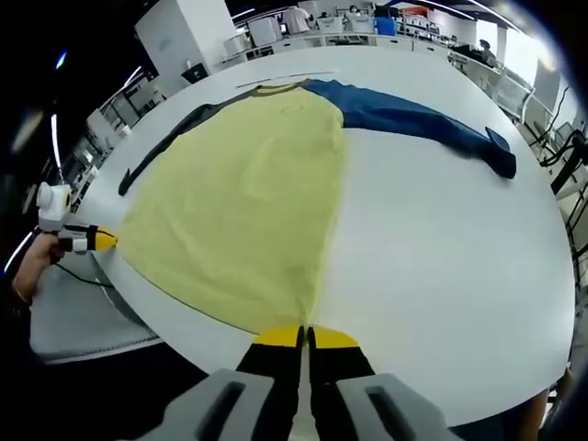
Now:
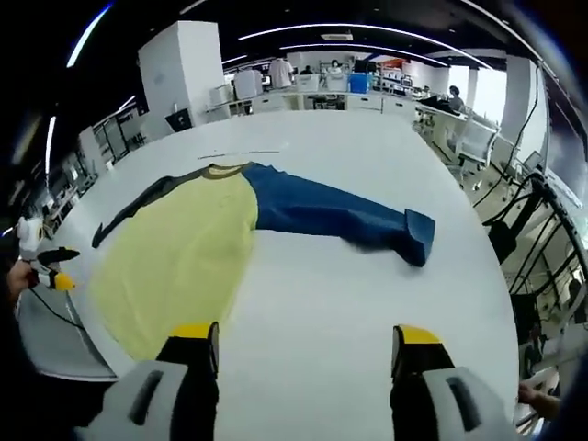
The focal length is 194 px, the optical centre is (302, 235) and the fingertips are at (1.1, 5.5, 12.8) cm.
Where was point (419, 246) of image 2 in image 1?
[512, 158]
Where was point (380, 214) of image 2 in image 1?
[465, 127]
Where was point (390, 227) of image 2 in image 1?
[480, 137]
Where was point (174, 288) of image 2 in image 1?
[243, 198]
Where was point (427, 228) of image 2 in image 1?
[508, 146]
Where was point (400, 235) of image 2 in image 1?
[491, 146]
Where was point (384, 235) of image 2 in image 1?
[478, 143]
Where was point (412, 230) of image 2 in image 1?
[499, 144]
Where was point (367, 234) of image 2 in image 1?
[464, 139]
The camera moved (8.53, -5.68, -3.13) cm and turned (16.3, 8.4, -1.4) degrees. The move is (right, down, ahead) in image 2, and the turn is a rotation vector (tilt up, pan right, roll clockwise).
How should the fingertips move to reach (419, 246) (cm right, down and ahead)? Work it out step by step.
In image 1: (512, 158)
Lens distortion: too large to triangulate
Depth ≈ 19.9 cm
Right of the camera ≈ 13.8 cm
Down from the camera ≈ 1.3 cm
Offset = (right, down, depth) - fingertips = (13.8, 1.3, 19.9) - (1.1, 5.5, 12.8) = (12.7, -4.2, 7.1) cm
Between the fingers? no
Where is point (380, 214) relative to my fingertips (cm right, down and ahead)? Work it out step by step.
In image 1: (465, 127)
Lens distortion: too large to triangulate
Depth ≈ 25.5 cm
Right of the camera ≈ 10.9 cm
Down from the camera ≈ -3.0 cm
Offset = (right, down, depth) - fingertips = (10.9, -3.0, 25.5) - (1.1, 5.5, 12.8) = (9.8, -8.5, 12.7) cm
Between the fingers? no
